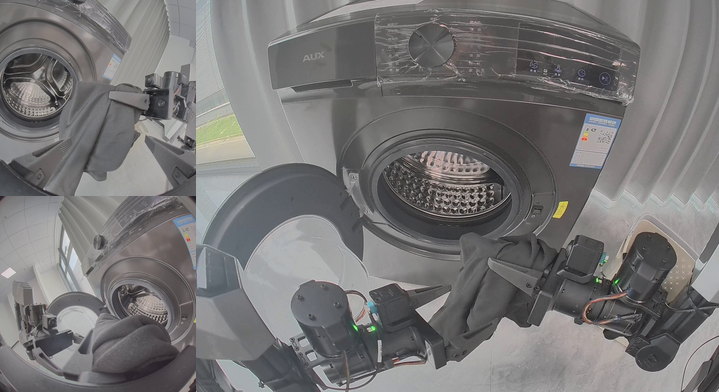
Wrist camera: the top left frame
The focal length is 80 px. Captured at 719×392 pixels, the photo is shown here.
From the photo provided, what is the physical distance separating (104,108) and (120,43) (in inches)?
11.52

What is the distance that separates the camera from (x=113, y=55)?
11.62 inches

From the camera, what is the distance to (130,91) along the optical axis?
0.397 ft

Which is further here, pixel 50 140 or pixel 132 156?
pixel 132 156

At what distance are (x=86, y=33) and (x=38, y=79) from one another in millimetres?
415

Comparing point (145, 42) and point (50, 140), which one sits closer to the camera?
point (50, 140)

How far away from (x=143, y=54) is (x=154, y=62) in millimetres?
830

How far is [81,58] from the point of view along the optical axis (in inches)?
9.55

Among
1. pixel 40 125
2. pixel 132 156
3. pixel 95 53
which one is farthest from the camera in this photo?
pixel 132 156

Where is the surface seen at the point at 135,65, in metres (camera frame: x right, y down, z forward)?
(0.618, -0.556, 1.174)

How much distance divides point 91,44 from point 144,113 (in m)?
0.251

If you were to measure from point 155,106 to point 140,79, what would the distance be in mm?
1767

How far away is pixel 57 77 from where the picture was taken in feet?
1.635

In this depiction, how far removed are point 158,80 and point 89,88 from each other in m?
0.143

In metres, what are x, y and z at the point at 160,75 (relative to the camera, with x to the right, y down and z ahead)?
(1.882, -0.709, 1.856)

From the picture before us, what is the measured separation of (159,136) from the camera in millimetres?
1286

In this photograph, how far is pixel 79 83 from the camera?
0.365 feet

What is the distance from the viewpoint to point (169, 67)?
1.660 meters

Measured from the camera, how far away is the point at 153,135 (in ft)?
4.058

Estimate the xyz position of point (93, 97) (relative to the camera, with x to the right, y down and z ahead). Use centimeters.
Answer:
(-0.7, 0.0, 11.3)

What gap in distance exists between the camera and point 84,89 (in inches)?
4.44

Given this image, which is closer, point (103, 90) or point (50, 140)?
point (103, 90)

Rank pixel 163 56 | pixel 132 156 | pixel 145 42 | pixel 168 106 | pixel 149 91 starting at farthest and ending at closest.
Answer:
pixel 163 56, pixel 145 42, pixel 132 156, pixel 149 91, pixel 168 106
